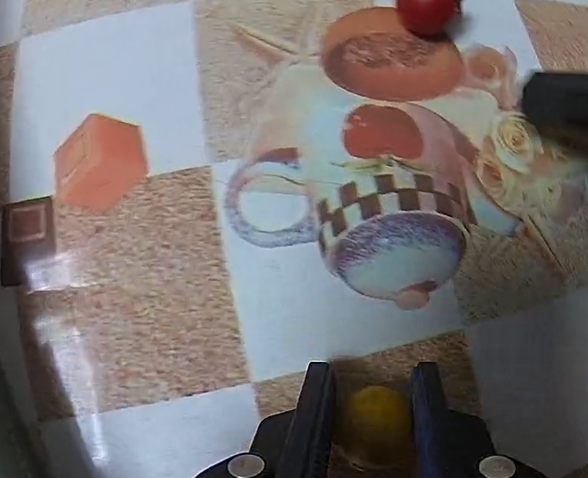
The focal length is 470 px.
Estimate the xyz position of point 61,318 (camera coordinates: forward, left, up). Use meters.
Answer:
(0.125, 0.069, -0.022)

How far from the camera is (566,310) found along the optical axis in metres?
0.143

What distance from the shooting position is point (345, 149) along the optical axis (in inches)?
5.71

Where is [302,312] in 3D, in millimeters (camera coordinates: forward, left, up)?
(133, -2, -21)

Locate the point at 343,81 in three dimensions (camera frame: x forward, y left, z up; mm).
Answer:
(151, -15, 52)

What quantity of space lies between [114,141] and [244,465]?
0.103 metres

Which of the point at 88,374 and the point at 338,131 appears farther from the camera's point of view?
the point at 338,131

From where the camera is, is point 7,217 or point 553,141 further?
point 553,141

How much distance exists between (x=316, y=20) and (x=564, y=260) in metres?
0.122

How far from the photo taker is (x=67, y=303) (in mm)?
126

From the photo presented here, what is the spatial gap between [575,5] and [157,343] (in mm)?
225

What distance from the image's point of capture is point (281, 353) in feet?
0.428

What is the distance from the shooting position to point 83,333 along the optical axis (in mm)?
125

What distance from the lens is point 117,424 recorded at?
0.396 ft

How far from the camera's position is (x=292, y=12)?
0.507 feet

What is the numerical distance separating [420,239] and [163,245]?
0.077 m

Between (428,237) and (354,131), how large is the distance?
4.1cm

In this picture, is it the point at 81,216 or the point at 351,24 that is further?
the point at 351,24

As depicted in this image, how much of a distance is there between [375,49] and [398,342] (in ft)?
0.325

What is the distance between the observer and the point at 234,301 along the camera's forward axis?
0.132m

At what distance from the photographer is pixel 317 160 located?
14.3 cm
